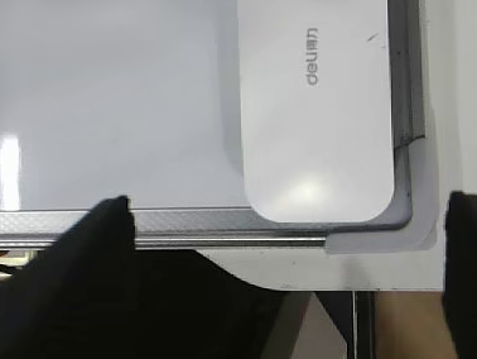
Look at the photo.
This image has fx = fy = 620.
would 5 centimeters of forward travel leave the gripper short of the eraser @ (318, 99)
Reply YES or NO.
YES.
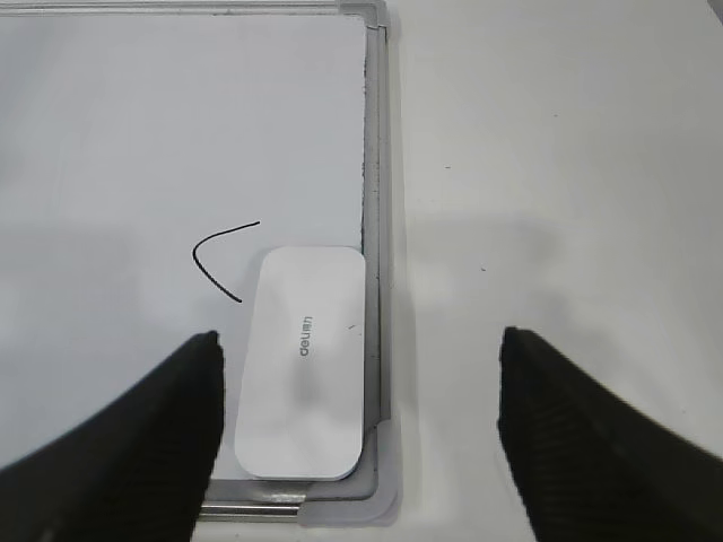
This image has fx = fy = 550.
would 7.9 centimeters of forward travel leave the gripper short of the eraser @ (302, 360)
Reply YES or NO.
YES.
